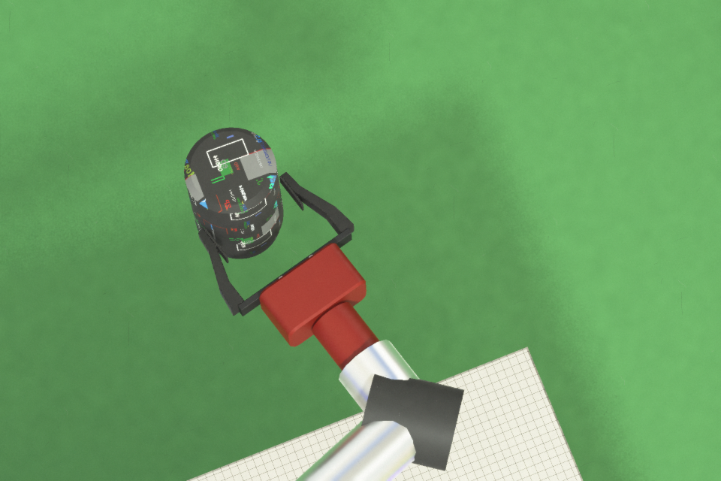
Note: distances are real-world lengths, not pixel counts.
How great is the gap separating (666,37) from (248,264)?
0.606 meters

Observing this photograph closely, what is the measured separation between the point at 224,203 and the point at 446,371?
91.3 centimetres

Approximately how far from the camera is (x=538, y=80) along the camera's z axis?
127.15 inches

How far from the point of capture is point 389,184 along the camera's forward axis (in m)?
3.200

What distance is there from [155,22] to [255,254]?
2.965 ft

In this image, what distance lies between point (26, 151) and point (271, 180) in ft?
3.212

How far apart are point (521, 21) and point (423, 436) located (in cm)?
110.8

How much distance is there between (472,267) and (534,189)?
0.127 metres

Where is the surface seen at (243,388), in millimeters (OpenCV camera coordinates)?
(-144, 183, 3144)

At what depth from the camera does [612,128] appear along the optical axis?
3.215 metres

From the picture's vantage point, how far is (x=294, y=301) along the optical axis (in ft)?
7.542

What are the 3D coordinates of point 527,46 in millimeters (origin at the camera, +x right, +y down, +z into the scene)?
(213, -246, 3239)

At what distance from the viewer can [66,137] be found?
3.215m

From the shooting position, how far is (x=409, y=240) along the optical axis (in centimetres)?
318.4

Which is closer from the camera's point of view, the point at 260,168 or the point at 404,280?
the point at 260,168

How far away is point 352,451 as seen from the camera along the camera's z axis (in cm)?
222.6

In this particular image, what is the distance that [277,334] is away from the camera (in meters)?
3.159

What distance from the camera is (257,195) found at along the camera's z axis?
2.288 m

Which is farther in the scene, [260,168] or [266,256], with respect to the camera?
[266,256]

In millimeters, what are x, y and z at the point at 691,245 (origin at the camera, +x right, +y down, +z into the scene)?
(414, 6, 3182)
